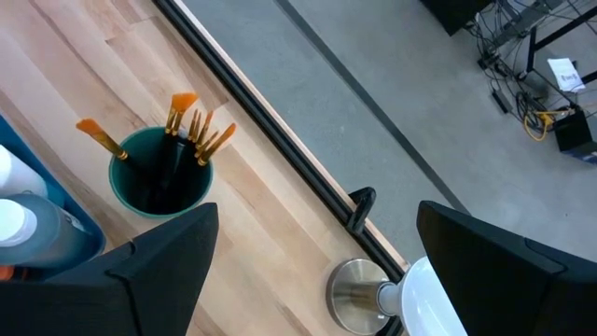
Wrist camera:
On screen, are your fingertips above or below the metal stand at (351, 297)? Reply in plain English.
The fingertips appear above the metal stand at (351, 297) in the image.
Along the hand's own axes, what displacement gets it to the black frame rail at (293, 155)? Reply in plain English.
You'd move 0.7 in left, 3.6 in down and 13.5 in forward.
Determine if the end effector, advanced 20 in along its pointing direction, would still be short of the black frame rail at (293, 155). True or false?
false
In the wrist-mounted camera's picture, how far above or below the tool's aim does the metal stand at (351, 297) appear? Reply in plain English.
Roughly 10.2 in down.
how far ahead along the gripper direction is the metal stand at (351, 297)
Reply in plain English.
I'd say 9.0 in.
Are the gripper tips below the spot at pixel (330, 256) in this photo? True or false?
False.
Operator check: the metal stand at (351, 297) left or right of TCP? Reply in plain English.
The answer is right.
